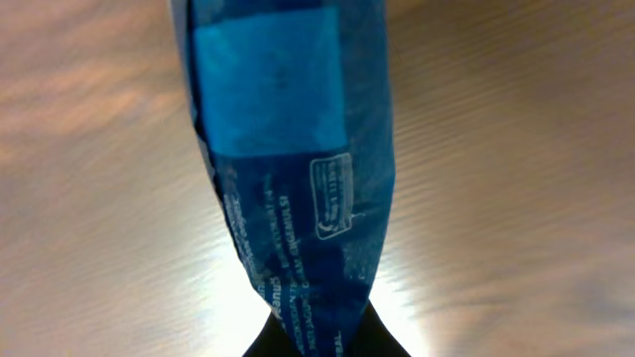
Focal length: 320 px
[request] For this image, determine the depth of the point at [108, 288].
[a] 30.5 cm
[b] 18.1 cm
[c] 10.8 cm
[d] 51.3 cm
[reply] b
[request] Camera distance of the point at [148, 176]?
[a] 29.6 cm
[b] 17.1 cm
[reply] b
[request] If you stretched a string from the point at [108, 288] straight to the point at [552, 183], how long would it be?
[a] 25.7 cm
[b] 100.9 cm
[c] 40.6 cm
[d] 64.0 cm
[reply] a
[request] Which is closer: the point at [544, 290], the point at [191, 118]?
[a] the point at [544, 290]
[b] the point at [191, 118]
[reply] b
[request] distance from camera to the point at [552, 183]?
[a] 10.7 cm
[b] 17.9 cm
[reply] b
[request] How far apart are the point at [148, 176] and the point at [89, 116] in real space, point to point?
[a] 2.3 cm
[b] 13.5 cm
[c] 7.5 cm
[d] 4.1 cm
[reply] d
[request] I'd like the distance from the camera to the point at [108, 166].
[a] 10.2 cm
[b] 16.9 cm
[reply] b
